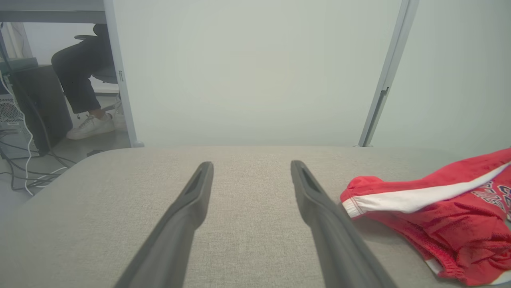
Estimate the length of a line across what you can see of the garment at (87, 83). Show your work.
Physical size: about 41.6 cm
Edges: (78, 43), (94, 109)
Size in the image = sqrt((94 - 78)^2 + (109 - 43)^2) = 68 px
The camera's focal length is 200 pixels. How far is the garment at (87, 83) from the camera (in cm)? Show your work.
Distance = focal length * physical size / size in the image = 200 * 41.6 / 68 = 122.4 cm
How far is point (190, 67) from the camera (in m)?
0.682
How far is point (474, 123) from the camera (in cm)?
94.2
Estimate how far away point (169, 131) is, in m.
0.781
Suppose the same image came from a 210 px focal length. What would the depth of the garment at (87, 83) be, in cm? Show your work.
Distance = focal length * physical size / size in the image = 210 * 41.6 / 68 = 128.5 cm
